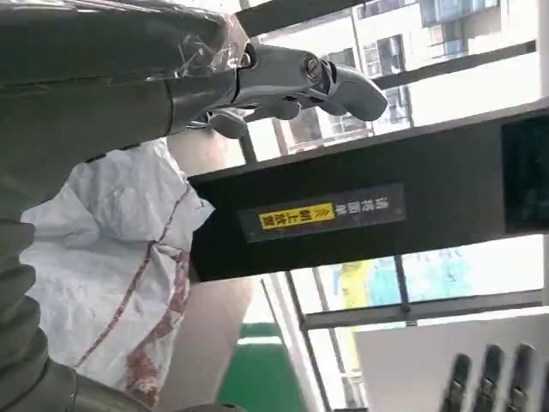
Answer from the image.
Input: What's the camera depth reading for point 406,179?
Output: From the look of it, point 406,179 is 0.421 meters from the camera.
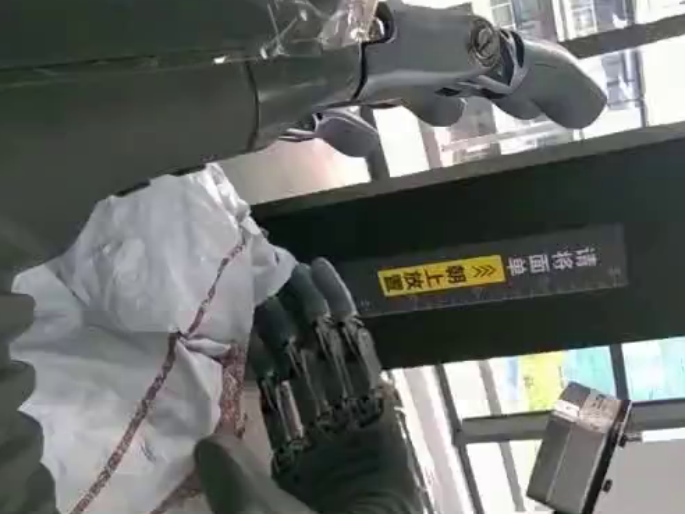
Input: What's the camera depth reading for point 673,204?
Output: From the look of it, point 673,204 is 0.362 meters from the camera.
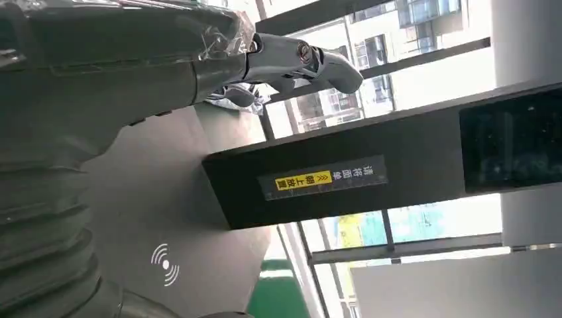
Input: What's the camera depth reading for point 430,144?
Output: From the look of it, point 430,144 is 0.412 meters from the camera.
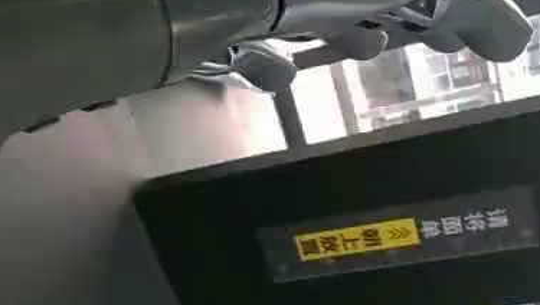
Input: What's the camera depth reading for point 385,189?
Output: From the look of it, point 385,189 is 0.444 meters from the camera.
